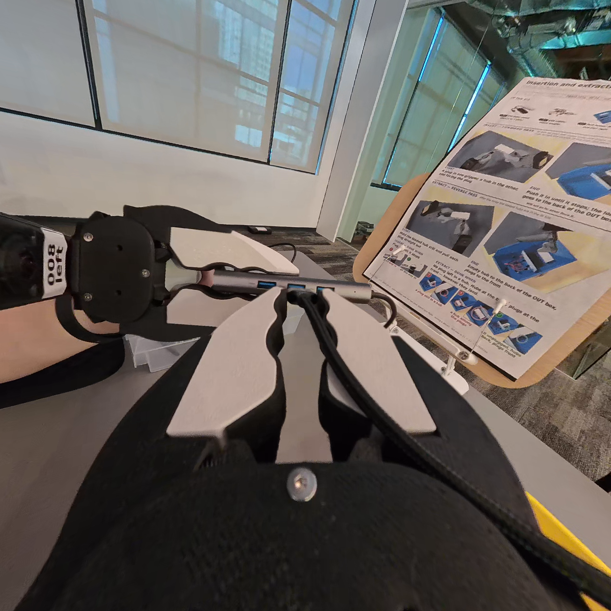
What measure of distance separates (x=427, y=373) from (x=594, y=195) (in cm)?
42.7

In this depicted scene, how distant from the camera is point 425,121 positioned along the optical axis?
13.170ft

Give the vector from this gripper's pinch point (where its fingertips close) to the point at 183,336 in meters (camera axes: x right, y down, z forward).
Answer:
(-0.086, 0.029, 0.039)

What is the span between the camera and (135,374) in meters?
0.372

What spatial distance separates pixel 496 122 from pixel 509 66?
5996mm

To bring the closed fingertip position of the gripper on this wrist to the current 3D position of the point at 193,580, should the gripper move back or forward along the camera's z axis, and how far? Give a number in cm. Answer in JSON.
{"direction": "back", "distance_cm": 10.6}

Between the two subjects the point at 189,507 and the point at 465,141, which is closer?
the point at 189,507

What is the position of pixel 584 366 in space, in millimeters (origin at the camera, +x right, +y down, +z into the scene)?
(2411, 529, 2214)

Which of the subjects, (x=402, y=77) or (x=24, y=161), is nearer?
(x=24, y=161)

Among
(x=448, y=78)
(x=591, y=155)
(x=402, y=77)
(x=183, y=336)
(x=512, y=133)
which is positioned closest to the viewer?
(x=183, y=336)

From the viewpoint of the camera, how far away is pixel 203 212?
277.8cm

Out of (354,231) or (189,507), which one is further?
(354,231)

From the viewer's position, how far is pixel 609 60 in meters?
3.571

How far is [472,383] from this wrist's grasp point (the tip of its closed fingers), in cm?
197.3

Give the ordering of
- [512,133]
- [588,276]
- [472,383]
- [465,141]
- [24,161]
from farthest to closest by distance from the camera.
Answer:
[24,161]
[472,383]
[465,141]
[512,133]
[588,276]

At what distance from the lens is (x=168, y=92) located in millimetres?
2165

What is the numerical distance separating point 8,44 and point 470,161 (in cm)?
282.3

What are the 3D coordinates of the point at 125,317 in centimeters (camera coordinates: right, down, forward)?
(-12.4, 0.8, 17.7)

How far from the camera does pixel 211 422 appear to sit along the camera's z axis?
0.065 metres

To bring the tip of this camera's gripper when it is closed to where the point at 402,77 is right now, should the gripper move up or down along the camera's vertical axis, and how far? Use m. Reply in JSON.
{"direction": "up", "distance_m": 2.528}

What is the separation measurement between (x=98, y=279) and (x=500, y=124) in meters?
0.588

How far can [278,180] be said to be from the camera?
10.120 feet

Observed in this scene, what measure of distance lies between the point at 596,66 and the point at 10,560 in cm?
678.0

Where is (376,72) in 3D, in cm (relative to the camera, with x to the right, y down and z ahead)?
(75.5, -248.3, 273.4)

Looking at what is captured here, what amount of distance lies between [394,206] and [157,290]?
17.71 inches

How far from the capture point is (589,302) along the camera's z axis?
0.300m

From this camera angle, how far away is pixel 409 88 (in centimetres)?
351.9
